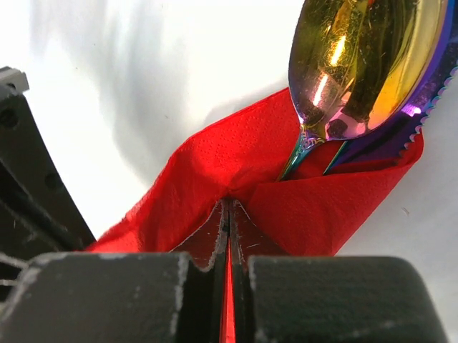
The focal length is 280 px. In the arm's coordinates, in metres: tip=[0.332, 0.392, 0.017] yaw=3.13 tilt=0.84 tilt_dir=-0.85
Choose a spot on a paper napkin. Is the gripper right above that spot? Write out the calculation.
Paper napkin: pixel (236, 164)
Going straight down, the gripper lands at: (236, 201)
Error right in the image ≈ 0.008 m
Error up in the image ≈ 0.024 m
Image right, in the arm's axes = (cos(yaw), sin(yaw)) = (cos(3.13), sin(3.13)) = (-1.000, 0.012)
Image up, in the arm's axes = (-sin(yaw), cos(yaw)) = (-0.012, -1.000)
Move = error right · image right + error up · image up = 0.008 · (-1.000, 0.012) + 0.024 · (-0.012, -1.000) = (-0.008, -0.024) m
Target = tip + move = (0.332, 0.392) + (-0.008, -0.024) = (0.324, 0.368) m
Length of the move = √((-0.008)² + (-0.024)²) = 0.025 m
Lined up (within 0.02 m)? 0.025 ≥ 0.02, so no
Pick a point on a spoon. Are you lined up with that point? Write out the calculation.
Spoon: pixel (358, 64)
Going straight down, the gripper lands at: (236, 201)
Error right in the image ≈ 0.060 m
Error up in the image ≈ 0.067 m
Image right, in the arm's axes = (cos(yaw), sin(yaw)) = (cos(3.13), sin(3.13)) = (-1.000, 0.012)
Image up, in the arm's axes = (-sin(yaw), cos(yaw)) = (-0.012, -1.000)
Move = error right · image right + error up · image up = 0.060 · (-1.000, 0.012) + 0.067 · (-0.012, -1.000) = (-0.061, -0.066) m
Target = tip + move = (0.332, 0.392) + (-0.061, -0.066) = (0.271, 0.326) m
Length of the move = √((-0.061)² + (-0.066)²) = 0.090 m
Lined up (within 0.02 m)? 0.090 ≥ 0.02, so no
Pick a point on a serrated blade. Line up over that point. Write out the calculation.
Serrated blade: pixel (426, 96)
Going straight down, the gripper lands at: (236, 201)
Error right in the image ≈ 0.078 m
Error up in the image ≈ 0.057 m
Image right, in the arm's axes = (cos(yaw), sin(yaw)) = (cos(3.13), sin(3.13)) = (-1.000, 0.012)
Image up, in the arm's axes = (-sin(yaw), cos(yaw)) = (-0.012, -1.000)
Move = error right · image right + error up · image up = 0.078 · (-1.000, 0.012) + 0.057 · (-0.012, -1.000) = (-0.079, -0.056) m
Target = tip + move = (0.332, 0.392) + (-0.079, -0.056) = (0.253, 0.336) m
Length of the move = √((-0.079)² + (-0.056)²) = 0.097 m
Lined up already (within 0.02 m)? 0.097 ≥ 0.02, so no
